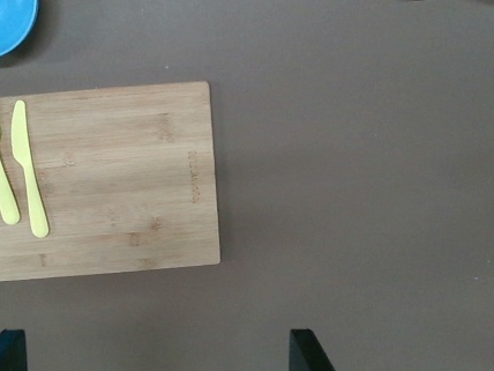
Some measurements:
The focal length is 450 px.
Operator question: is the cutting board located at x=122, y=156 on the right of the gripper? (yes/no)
no
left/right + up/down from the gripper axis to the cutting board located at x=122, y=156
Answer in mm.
70 millimetres left, 45 millimetres up
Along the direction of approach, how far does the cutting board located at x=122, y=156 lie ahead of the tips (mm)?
395 millimetres
